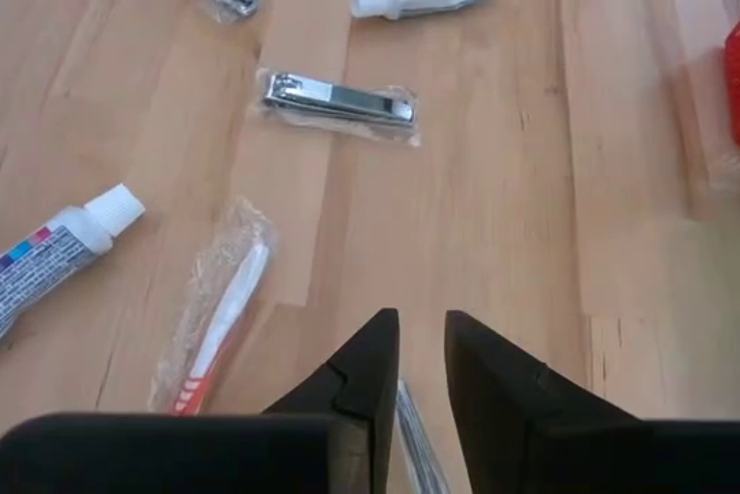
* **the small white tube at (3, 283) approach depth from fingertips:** 6cm
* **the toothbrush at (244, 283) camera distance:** 19cm
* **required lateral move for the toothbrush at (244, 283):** Left
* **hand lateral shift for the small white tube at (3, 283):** Left 16cm
